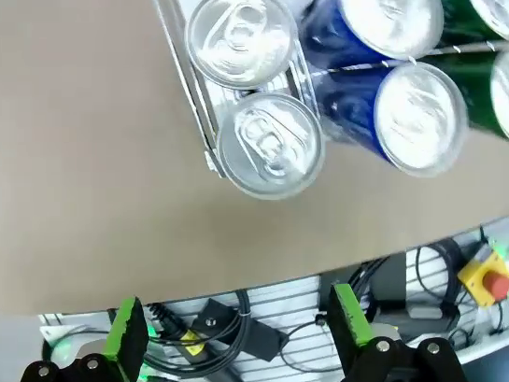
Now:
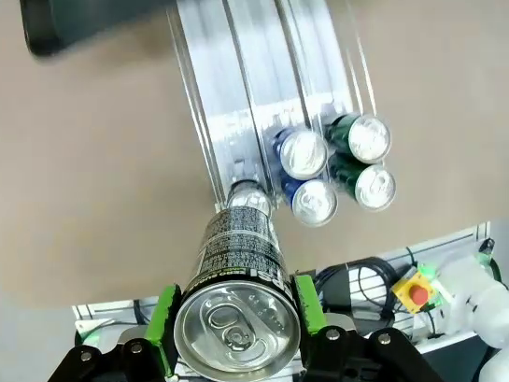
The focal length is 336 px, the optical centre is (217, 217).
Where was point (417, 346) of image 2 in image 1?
[476, 346]
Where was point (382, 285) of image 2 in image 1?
[444, 270]
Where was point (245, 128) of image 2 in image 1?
hidden
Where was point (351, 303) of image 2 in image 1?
[406, 296]
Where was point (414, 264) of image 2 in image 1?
[484, 241]
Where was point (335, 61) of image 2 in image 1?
out of view
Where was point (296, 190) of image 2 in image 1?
[387, 84]
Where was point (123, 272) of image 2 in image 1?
[71, 271]
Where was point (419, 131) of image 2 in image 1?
out of view
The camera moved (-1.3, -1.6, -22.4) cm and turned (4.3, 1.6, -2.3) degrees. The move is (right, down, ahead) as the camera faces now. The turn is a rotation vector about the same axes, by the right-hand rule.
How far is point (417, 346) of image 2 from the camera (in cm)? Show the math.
Same point in image 1: (476, 346)
Lens distortion: too large to triangulate
Depth by eye ≈ 70.2 cm
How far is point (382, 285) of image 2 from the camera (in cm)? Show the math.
Same point in image 1: (444, 270)
Lens distortion: too large to triangulate
Depth by eye ≈ 70.5 cm
